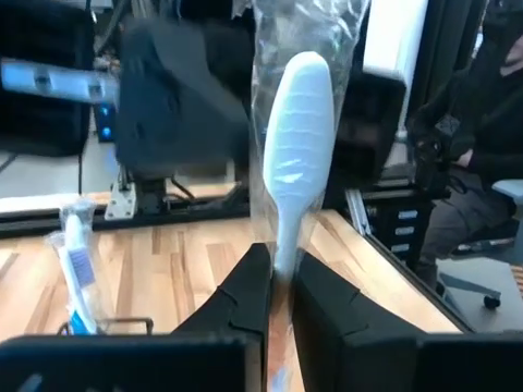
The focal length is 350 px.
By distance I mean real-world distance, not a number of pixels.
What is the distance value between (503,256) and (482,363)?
4.336ft

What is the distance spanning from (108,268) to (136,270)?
44 mm

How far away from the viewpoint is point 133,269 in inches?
20.87

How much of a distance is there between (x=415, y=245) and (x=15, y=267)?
827 mm

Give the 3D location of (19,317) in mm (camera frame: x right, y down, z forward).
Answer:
(-304, 152, 423)

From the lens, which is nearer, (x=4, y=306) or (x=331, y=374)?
(x=331, y=374)

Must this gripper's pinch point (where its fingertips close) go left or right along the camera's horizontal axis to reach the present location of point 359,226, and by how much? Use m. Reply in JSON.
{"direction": "right", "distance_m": 0.171}

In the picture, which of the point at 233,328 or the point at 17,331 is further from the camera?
the point at 17,331

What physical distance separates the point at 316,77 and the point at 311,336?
0.185ft

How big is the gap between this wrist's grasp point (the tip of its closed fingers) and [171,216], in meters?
0.575

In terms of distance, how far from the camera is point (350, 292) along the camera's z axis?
7.5cm

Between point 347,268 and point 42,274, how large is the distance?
0.457 meters

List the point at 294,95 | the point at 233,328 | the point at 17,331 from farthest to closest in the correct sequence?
the point at 17,331 → the point at 294,95 → the point at 233,328

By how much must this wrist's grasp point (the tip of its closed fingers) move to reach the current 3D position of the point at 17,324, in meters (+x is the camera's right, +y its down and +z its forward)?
(-0.302, 0.137, 0.302)

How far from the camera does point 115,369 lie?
0.035 m

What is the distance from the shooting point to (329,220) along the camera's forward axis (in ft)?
2.283

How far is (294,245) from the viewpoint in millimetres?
88

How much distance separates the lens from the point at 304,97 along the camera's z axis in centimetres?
8.0

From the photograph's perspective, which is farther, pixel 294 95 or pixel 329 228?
pixel 329 228

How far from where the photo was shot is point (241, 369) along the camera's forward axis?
36 mm

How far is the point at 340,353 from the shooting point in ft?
0.197

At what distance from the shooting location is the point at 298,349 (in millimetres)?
87

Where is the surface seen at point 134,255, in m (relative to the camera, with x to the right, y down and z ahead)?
(-0.208, 0.097, 0.566)

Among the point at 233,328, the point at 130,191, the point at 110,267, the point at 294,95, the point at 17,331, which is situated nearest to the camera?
the point at 233,328

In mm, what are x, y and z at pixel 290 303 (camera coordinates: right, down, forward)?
(7, 28, 92)

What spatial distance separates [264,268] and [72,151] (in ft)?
0.427

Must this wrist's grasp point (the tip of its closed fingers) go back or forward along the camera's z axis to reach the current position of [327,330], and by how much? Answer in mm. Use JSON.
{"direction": "back", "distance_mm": 44}
